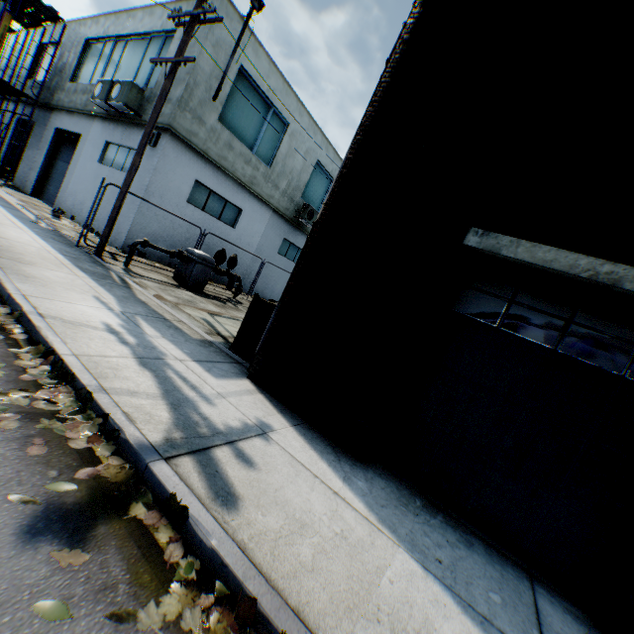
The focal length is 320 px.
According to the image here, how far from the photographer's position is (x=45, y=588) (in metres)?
1.62

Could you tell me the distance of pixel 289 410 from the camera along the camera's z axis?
15.5ft

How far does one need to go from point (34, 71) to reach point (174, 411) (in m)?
29.2

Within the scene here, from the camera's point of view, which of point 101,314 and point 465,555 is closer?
point 465,555

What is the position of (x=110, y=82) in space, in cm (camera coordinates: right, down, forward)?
(-835, -948, 1282)

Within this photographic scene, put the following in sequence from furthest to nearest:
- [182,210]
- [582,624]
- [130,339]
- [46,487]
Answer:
[182,210] → [130,339] → [582,624] → [46,487]

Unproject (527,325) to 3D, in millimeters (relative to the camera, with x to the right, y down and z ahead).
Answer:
(2580, 103, 3885)

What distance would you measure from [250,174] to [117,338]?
12765 millimetres

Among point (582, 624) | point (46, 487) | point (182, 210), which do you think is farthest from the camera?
point (182, 210)

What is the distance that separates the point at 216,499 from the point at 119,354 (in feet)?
8.32

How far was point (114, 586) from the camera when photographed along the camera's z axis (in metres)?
1.76

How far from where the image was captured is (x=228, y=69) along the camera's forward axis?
12266 millimetres

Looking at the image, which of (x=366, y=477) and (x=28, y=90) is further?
(x=28, y=90)

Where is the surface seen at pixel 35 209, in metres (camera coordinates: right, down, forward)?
(-11.59, -4.42, 13.04)

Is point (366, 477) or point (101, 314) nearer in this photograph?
point (366, 477)

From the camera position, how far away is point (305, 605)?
6.34ft

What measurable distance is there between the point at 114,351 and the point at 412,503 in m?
4.10

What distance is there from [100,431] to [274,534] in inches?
68.9

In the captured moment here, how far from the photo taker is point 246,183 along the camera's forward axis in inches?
595

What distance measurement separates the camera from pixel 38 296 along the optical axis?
15.2 ft

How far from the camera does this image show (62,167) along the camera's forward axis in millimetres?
16734

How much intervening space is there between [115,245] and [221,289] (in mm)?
4527

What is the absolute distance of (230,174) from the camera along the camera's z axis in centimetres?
1427
